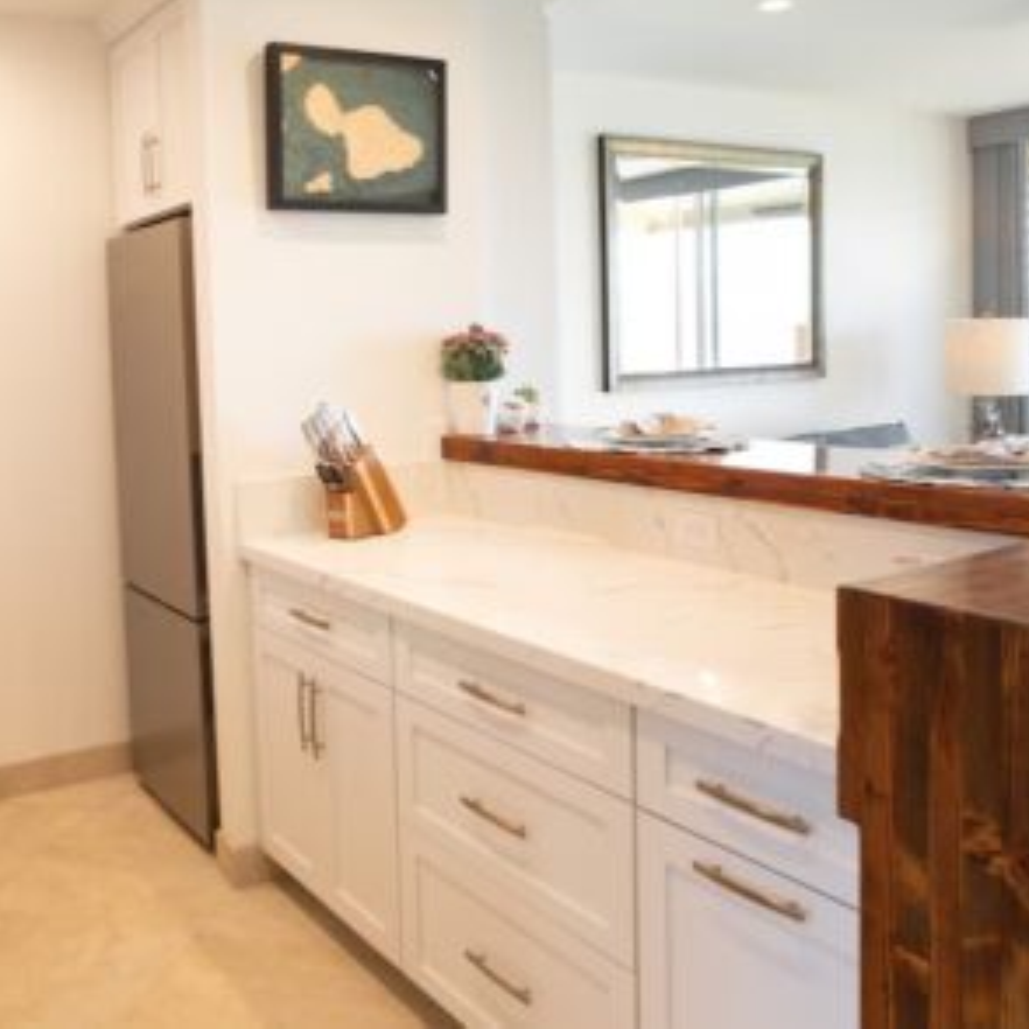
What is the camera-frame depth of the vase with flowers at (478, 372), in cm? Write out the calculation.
Opposite edges: (477, 323), (465, 435)
Real span parallel to the image plane ≈ 30.5 cm
Span in the image = √((477 − 465)² + (435 − 323)²) = 113 px
Focal length ≈ 1230 px
Depth = focal length × real span / span in the image = 1230 × 30.5 / 113 = 332.0 cm
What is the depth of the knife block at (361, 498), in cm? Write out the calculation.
Opposite edges: (367, 448), (367, 537)
Real span parallel to the image plane ≈ 22.1 cm
Span in the image = 537 − 448 = 89 px
Depth = focal length × real span / span in the image = 1230 × 22.1 / 89 = 305.4 cm
